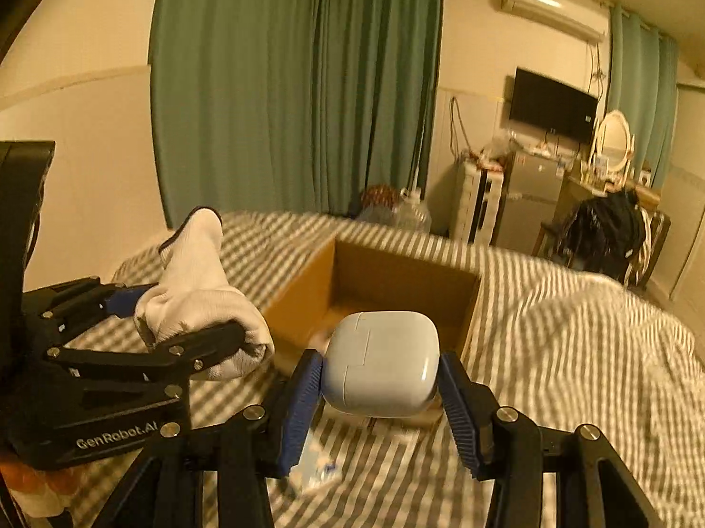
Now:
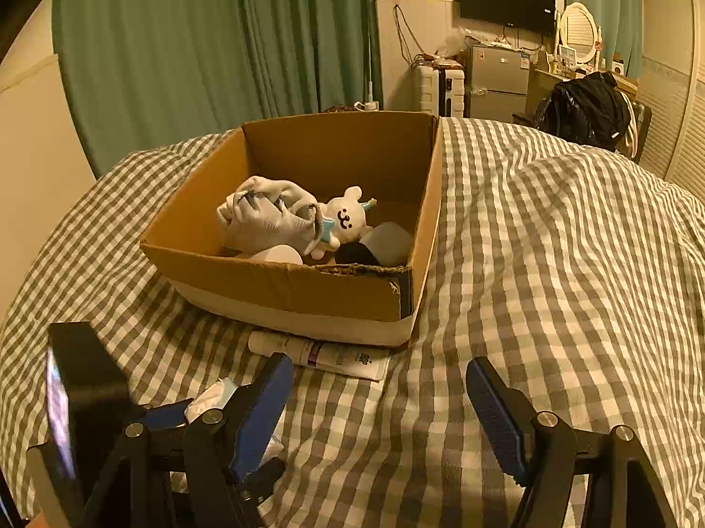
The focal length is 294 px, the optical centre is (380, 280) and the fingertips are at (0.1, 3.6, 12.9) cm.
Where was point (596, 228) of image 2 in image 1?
[573, 362]
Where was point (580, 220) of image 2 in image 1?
[561, 357]
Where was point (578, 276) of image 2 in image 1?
[547, 398]
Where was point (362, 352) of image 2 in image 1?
[403, 427]
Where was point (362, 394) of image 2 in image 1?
[400, 451]
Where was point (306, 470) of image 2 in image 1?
[363, 490]
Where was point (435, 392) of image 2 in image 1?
[449, 456]
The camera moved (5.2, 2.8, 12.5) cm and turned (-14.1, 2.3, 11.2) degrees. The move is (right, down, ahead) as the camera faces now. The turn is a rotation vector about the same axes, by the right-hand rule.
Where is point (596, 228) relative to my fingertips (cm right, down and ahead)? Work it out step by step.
Match in image 1: (573, 362)
Lens distortion: too large to triangulate
Estimated depth ≈ 22.6 cm
Right of the camera ≈ 21.0 cm
Down from the camera ≈ -5.1 cm
Offset = (right, down, depth) - fingertips = (21.0, -5.1, 22.6) - (0.1, 3.6, 12.9) = (20.9, -8.7, 9.7) cm
Between the fingers? no
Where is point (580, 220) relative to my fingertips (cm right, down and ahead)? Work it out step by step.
Match in image 1: (561, 357)
Lens distortion: too large to triangulate
Estimated depth ≈ 22.3 cm
Right of the camera ≈ 18.6 cm
Down from the camera ≈ -5.6 cm
Offset = (right, down, depth) - fingertips = (18.6, -5.6, 22.3) - (0.1, 3.6, 12.9) = (18.5, -9.2, 9.4) cm
Between the fingers? no
